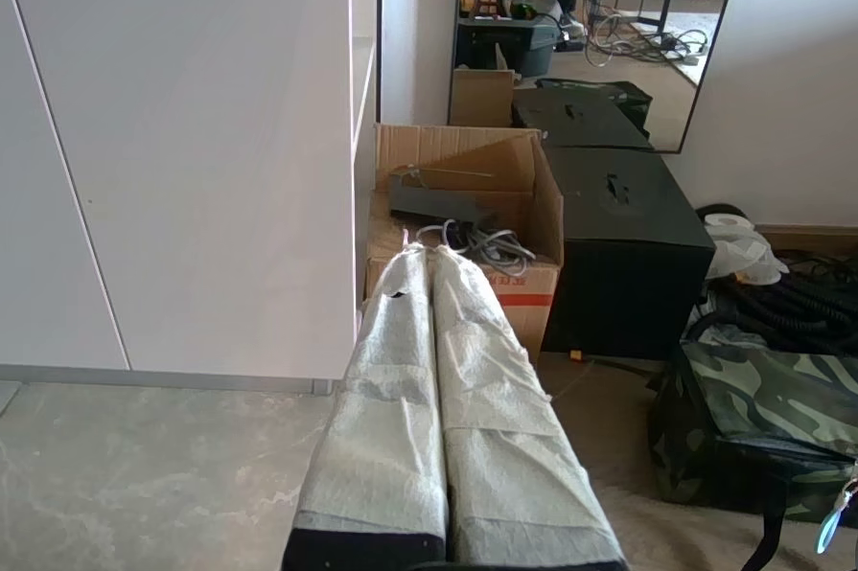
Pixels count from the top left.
Compared to 160 mm, is the black box located at (638, 245) wider? True or false?
true

Of the black box located at (638, 245) and the camouflage bag, which lies nearer to the camera?
the camouflage bag

The black box located at (638, 245) and the camouflage bag located at (796, 437): distance?
361 mm

